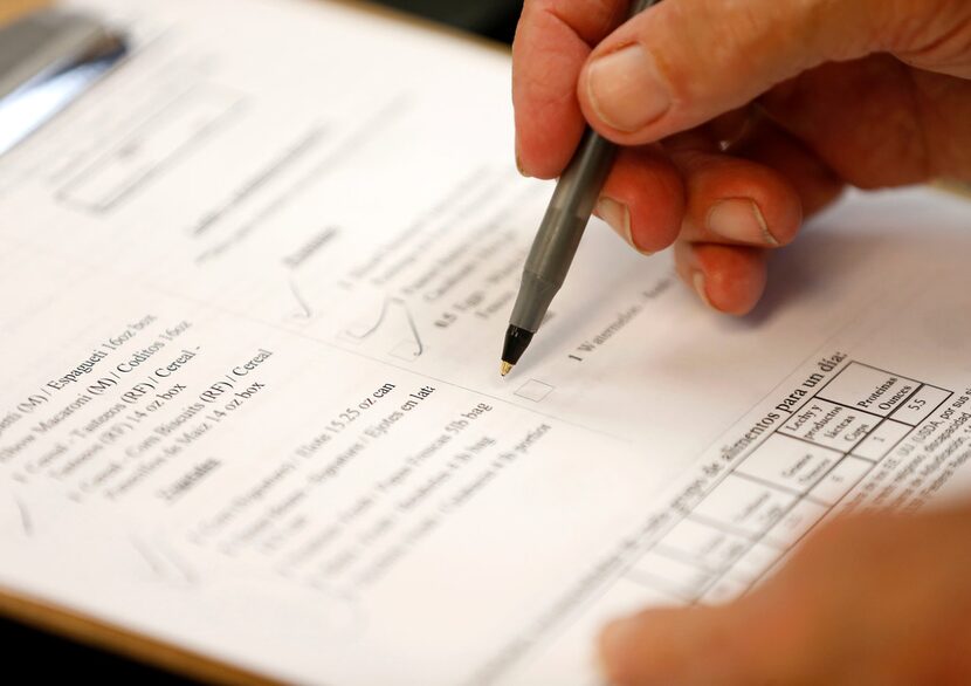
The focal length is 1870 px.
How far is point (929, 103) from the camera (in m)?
0.398
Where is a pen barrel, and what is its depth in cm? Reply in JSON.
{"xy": [562, 228], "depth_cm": 36.3}
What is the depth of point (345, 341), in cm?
36.4
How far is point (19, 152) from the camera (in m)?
0.426
